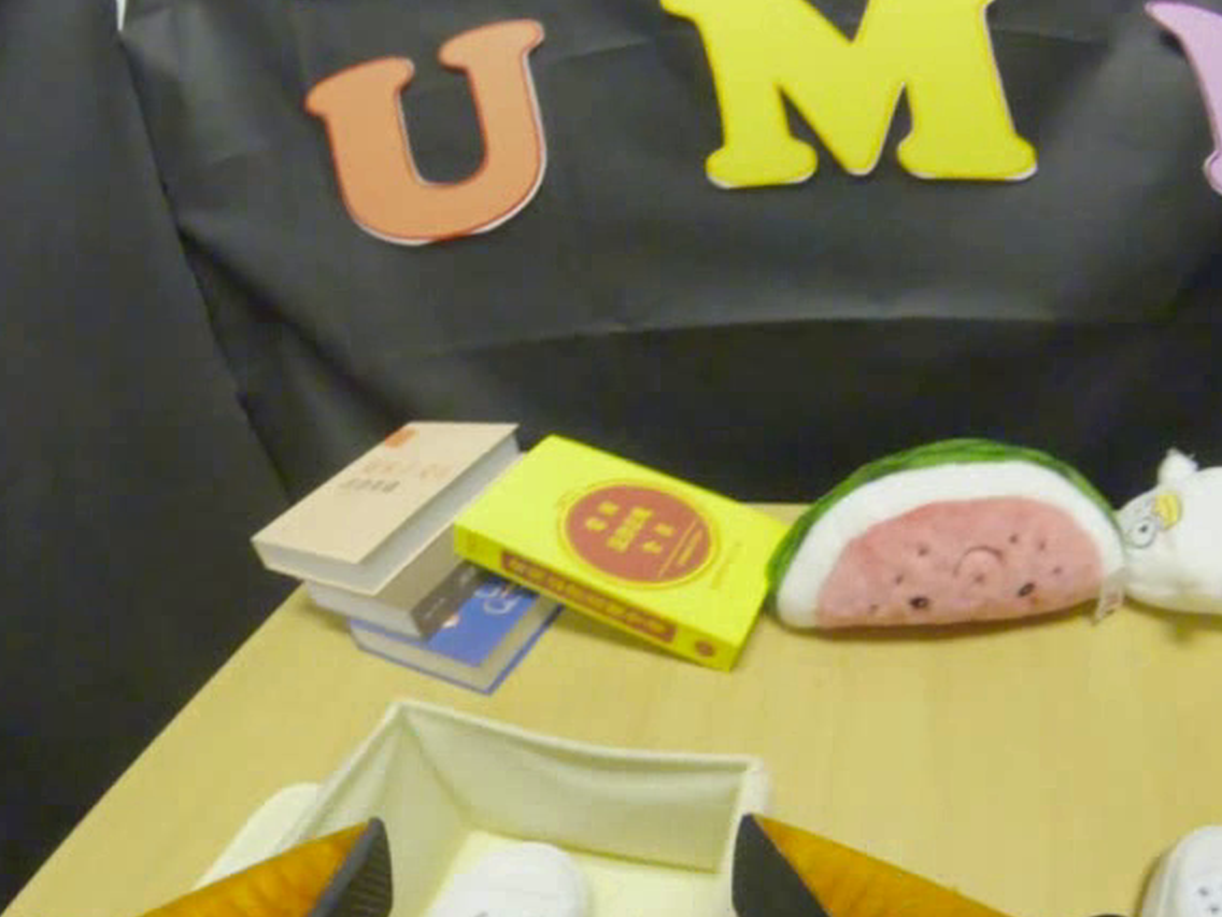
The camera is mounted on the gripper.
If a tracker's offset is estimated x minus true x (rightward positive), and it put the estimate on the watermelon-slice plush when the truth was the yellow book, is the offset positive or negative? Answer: Positive.
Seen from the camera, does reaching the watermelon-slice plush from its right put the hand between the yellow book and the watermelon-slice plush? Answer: No.
